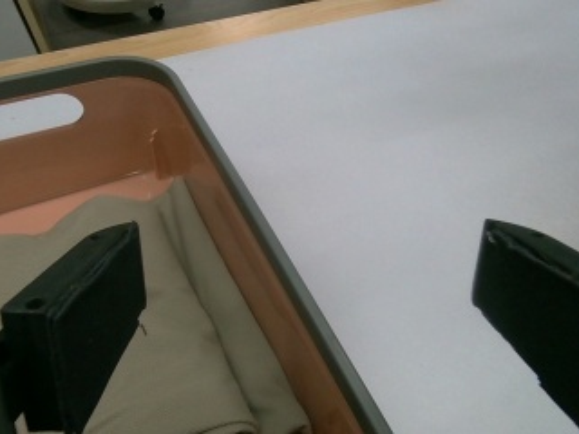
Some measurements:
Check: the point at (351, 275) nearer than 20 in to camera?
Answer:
Yes.
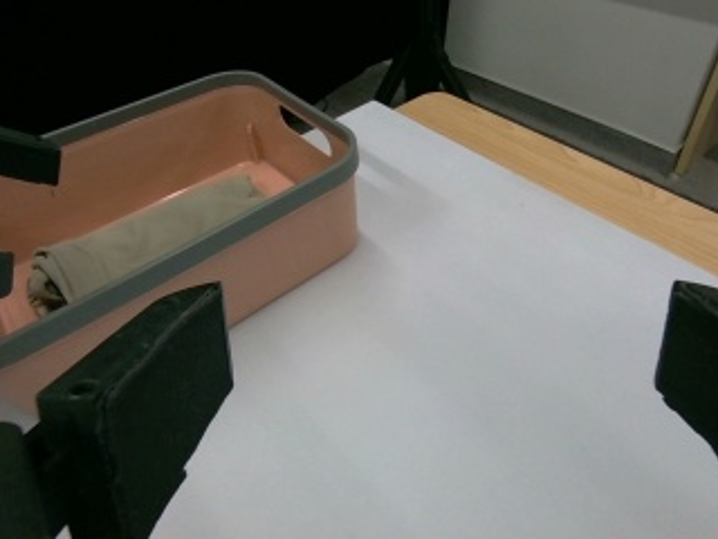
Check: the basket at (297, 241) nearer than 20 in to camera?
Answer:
Yes.
